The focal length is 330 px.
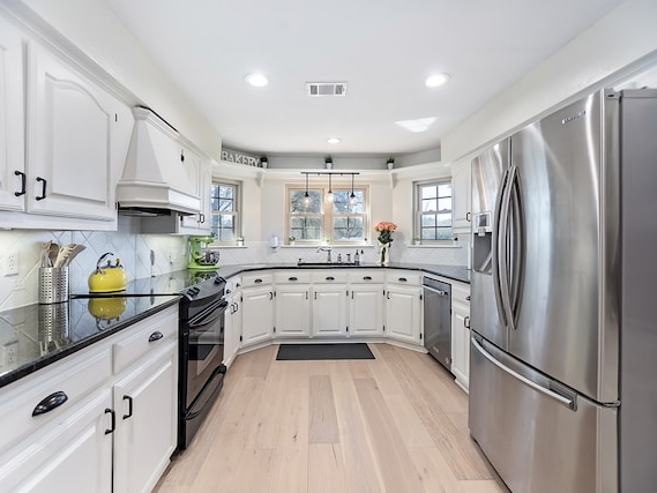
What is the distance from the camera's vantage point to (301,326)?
13.0 ft

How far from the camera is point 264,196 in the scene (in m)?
4.55

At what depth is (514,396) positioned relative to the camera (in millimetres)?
1614

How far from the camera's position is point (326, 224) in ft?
15.5

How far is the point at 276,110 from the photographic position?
120 inches

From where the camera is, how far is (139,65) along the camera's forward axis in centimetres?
198

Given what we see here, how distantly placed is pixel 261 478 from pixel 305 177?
11.9 feet

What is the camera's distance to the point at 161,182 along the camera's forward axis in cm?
205

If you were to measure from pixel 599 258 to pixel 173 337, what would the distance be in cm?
197

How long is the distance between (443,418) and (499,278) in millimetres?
1264

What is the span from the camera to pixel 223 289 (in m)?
2.53

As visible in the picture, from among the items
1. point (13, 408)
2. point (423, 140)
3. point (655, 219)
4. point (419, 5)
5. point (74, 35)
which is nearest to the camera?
point (13, 408)

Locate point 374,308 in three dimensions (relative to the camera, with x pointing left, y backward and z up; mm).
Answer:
(-564, -4055, -769)

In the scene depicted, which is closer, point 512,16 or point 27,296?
point 27,296

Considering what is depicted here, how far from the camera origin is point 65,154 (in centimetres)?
142

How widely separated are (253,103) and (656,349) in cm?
298

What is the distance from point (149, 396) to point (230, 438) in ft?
2.64

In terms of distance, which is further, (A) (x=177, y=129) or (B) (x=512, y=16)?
(A) (x=177, y=129)

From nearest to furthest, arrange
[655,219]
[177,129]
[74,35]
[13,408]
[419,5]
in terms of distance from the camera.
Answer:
[13,408]
[655,219]
[74,35]
[419,5]
[177,129]

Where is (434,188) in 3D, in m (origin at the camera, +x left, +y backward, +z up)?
(-1.42, -4.43, 0.77)

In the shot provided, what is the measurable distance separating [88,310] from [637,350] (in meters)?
2.21

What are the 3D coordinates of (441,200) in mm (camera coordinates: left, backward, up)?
(-1484, -4357, 608)

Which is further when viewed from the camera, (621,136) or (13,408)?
(621,136)
